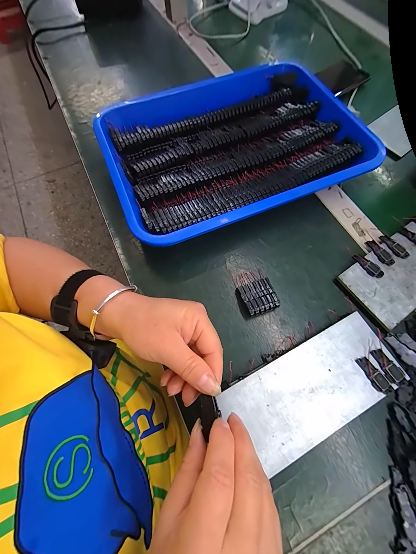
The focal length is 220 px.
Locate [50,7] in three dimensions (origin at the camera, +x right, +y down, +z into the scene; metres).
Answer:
(-0.386, -0.662, 0.544)

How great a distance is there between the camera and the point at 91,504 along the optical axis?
165 millimetres

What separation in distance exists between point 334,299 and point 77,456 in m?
0.297

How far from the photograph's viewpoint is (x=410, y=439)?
21.7 centimetres

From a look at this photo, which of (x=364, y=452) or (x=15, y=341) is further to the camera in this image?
(x=364, y=452)

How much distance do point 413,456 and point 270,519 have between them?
17.6 centimetres

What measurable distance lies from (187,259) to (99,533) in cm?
25.1

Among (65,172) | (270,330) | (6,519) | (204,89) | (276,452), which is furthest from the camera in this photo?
(65,172)

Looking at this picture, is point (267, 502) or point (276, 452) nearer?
point (267, 502)

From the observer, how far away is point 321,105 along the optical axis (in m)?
0.355

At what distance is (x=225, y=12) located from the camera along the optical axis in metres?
0.565

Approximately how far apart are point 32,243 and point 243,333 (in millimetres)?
279

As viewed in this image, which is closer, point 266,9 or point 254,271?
point 254,271

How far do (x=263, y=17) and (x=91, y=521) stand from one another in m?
0.904

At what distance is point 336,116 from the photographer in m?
0.343

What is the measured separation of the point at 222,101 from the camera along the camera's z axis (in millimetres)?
392

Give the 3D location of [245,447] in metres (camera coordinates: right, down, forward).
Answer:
(0.026, 0.117, 0.153)

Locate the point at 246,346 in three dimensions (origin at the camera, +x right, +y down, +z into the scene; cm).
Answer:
(4.3, 7.9, 25.1)

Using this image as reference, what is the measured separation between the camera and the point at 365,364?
229 mm

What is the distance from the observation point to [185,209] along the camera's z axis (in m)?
0.282

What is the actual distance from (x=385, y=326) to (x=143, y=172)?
0.360 m

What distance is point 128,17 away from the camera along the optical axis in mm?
543

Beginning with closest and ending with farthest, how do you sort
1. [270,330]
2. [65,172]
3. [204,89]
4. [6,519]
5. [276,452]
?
1. [6,519]
2. [276,452]
3. [270,330]
4. [204,89]
5. [65,172]
